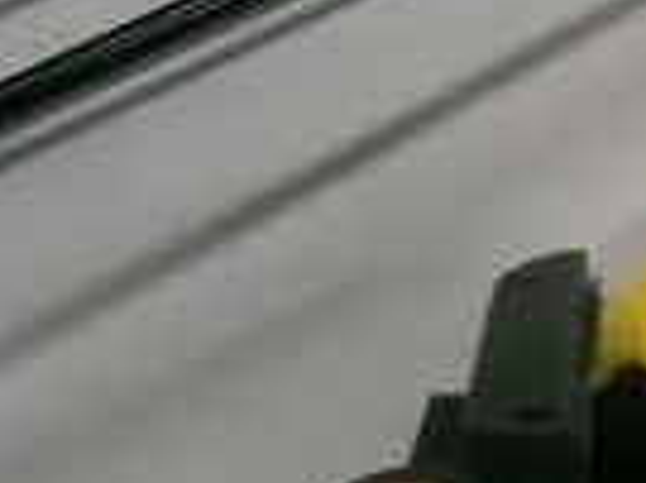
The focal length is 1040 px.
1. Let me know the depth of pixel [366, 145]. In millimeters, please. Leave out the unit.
126
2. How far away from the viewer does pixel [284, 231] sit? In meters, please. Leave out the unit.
0.122
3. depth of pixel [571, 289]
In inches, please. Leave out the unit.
3.5
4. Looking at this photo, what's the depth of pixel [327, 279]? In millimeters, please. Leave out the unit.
119
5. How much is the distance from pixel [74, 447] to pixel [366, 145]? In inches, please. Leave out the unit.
1.8
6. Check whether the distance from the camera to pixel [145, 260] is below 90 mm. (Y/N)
N
